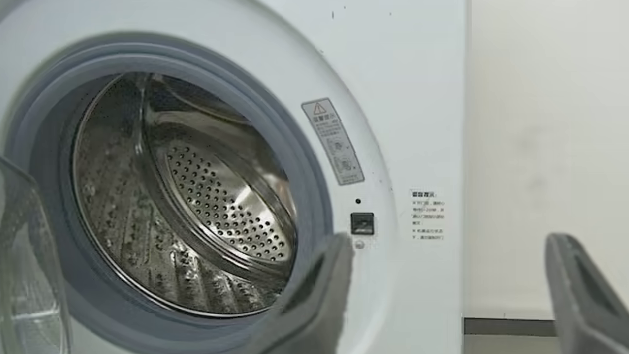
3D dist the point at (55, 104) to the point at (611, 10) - 87.7 cm
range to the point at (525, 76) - 91.9 cm
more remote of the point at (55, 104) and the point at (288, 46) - the point at (55, 104)
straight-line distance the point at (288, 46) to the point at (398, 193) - 15.7 cm
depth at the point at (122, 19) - 49.1 cm
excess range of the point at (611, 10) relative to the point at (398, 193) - 41.0 cm
